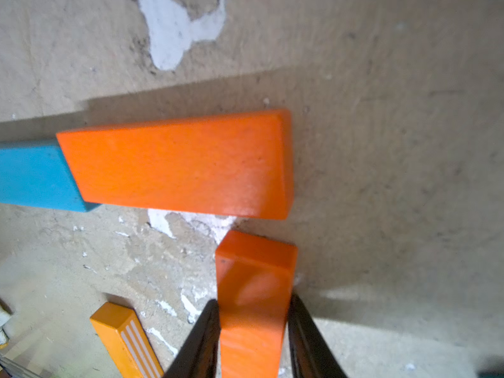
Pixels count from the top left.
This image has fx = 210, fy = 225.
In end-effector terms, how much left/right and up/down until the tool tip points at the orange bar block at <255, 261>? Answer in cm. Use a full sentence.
In the plane perpendicular to the gripper's axis, the tool must move to align with the orange bar block at <255, 261> by 0.0 centimeters to the right and 3.2 centimeters up.
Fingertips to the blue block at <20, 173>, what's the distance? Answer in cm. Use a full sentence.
The distance from the fingertips to the blue block at <20, 173> is 12.4 centimeters.
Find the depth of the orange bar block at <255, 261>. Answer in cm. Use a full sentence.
From the look of it, the orange bar block at <255, 261> is 7.5 centimeters from the camera.
